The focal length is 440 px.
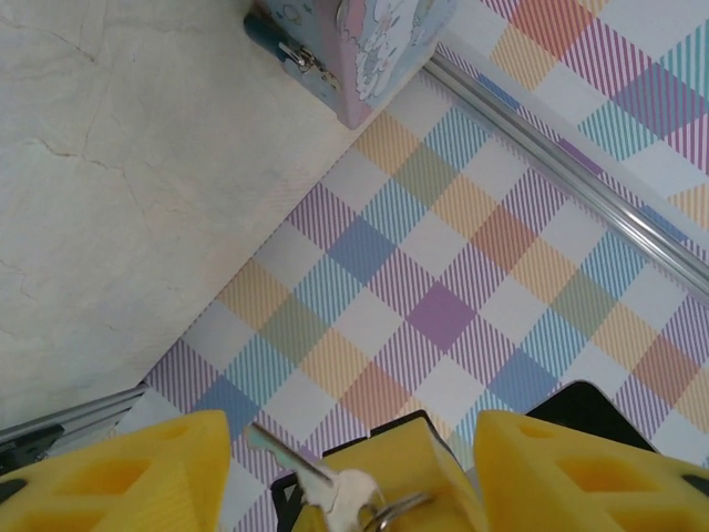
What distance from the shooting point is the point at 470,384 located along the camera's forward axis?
731 mm

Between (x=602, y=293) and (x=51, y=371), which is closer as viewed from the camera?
(x=51, y=371)

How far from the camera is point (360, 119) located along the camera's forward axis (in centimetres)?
34.2

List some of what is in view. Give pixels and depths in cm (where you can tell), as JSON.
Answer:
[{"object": "padlock", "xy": [268, 33], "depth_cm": 26.7}, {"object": "key", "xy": [290, 457]}]

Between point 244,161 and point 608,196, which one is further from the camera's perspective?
point 608,196

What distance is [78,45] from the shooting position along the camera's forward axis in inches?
7.36

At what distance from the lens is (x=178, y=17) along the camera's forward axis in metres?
0.22

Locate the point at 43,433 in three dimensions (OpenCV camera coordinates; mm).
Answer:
(-320, 175, 453)

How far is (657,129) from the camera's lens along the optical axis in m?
0.59

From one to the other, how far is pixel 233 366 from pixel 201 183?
0.43 m

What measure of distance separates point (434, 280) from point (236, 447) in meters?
0.43

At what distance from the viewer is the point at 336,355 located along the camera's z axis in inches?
28.69

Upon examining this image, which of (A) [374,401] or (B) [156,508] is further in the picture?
(A) [374,401]

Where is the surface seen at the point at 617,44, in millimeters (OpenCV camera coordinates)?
(331, -273, 528)

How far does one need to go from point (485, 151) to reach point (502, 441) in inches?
30.61

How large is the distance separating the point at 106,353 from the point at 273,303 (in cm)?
30.6

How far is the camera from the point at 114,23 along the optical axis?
0.636ft

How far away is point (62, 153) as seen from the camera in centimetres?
22.1
